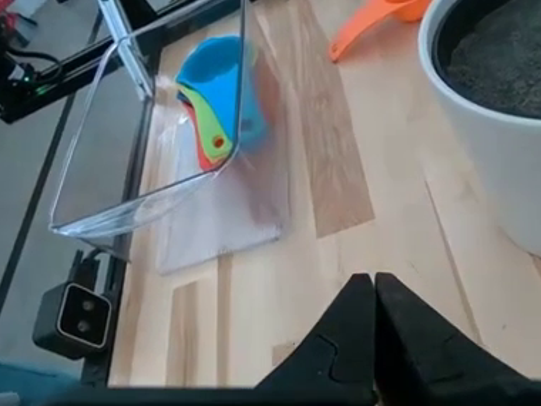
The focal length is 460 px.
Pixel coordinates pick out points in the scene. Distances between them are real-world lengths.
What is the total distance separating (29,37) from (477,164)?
430.1 centimetres

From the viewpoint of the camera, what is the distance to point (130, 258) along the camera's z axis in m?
0.439

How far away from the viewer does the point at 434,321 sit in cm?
7.6

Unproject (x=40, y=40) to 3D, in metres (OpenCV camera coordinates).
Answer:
(-1.713, -1.218, 3.721)

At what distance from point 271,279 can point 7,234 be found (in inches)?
90.09

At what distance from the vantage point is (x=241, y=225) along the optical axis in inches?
15.46

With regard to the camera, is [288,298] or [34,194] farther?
[34,194]

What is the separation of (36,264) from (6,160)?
1065 mm

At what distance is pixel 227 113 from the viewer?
38.3 centimetres

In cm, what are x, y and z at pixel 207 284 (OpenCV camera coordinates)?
(-4.9, 6.5, 37.6)

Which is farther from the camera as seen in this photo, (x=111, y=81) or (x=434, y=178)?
(x=111, y=81)

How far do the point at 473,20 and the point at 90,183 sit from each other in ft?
1.081

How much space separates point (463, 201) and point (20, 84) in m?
0.684

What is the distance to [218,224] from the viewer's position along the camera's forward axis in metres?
0.408

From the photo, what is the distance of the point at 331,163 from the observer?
1.279ft

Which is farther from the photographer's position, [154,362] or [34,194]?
[34,194]

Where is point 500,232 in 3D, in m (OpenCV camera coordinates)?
(0.147, 0.019, 0.281)

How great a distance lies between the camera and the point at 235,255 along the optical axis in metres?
0.379

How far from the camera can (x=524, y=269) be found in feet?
0.853

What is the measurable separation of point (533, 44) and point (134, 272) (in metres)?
0.354

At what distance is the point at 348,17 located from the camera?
51.1 cm

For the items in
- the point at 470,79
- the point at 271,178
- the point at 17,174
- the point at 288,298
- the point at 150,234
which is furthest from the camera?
the point at 17,174

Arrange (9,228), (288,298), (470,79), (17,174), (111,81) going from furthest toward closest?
(17,174)
(9,228)
(111,81)
(288,298)
(470,79)
